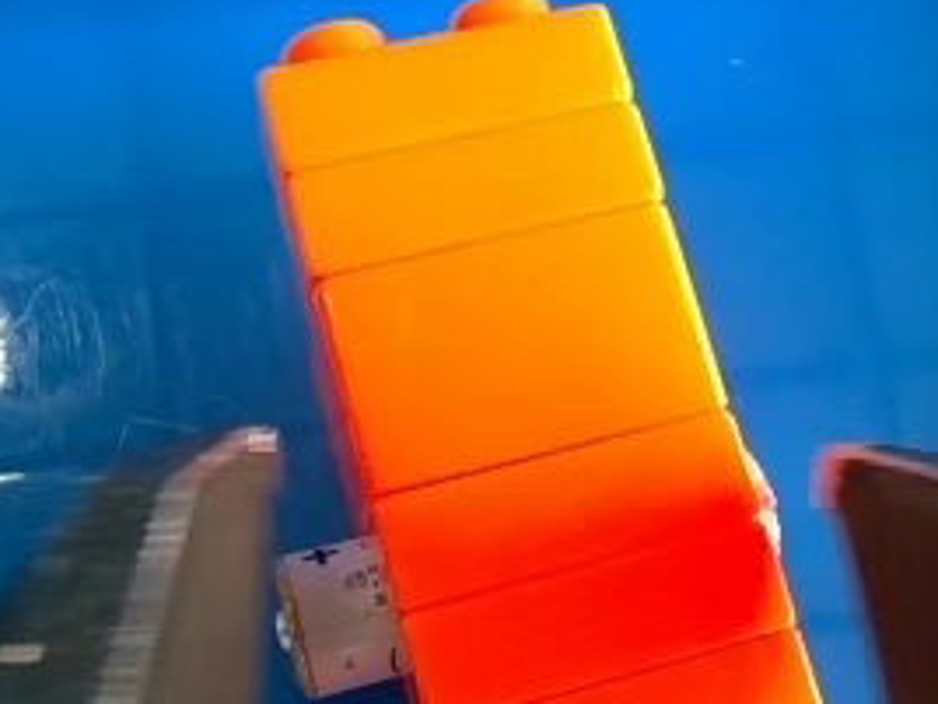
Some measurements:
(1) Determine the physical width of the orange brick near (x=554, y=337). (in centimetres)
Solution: I'd say 1.9 centimetres.
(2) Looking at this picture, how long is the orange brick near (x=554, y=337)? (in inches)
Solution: I make the orange brick near (x=554, y=337) about 1.2 inches.
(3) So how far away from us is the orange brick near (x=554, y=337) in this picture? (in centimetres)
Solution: Around 11.7 centimetres.
